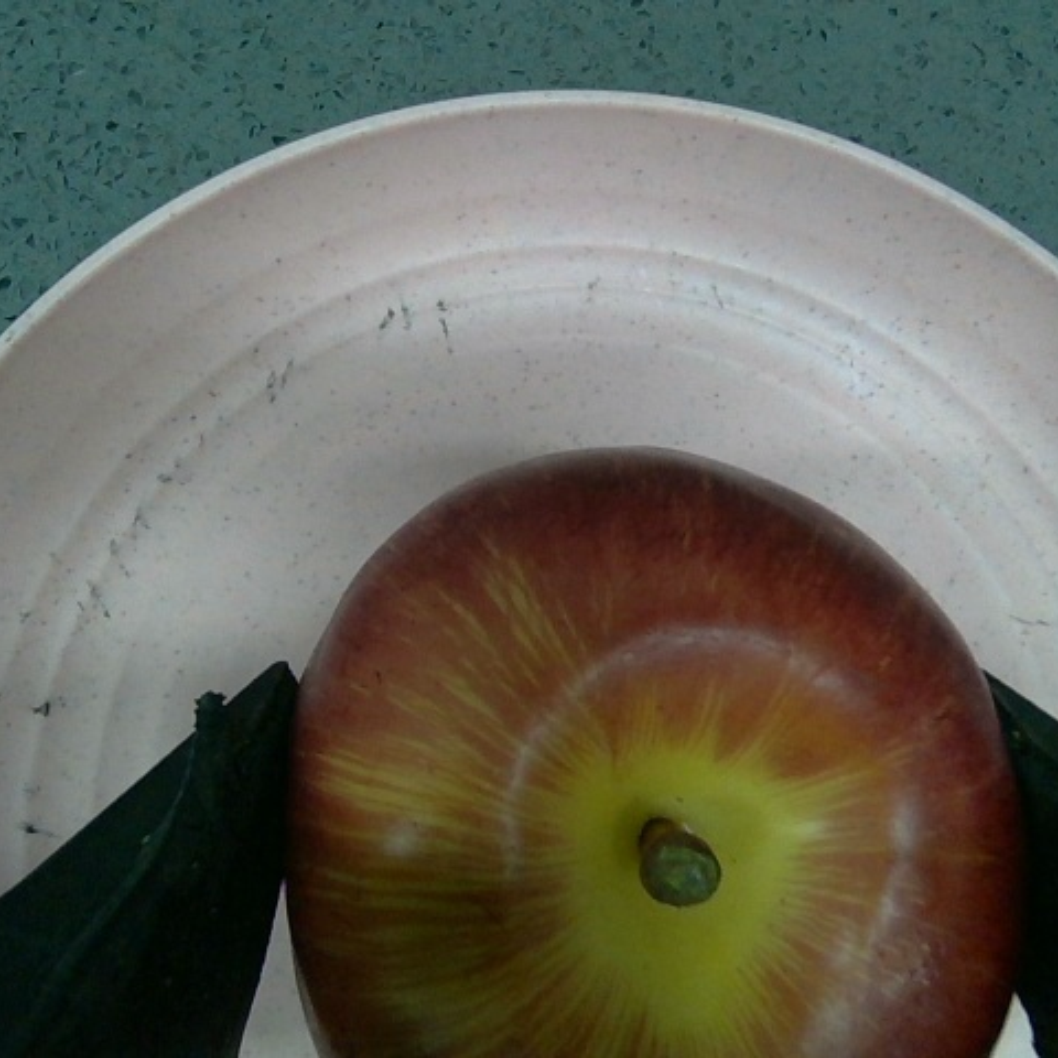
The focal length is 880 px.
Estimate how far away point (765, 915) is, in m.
0.072
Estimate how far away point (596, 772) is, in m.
0.073
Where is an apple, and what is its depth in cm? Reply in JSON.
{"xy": [653, 783], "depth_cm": 7.4}
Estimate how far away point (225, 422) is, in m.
0.141
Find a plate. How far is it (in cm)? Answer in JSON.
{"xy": [433, 296], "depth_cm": 14.7}
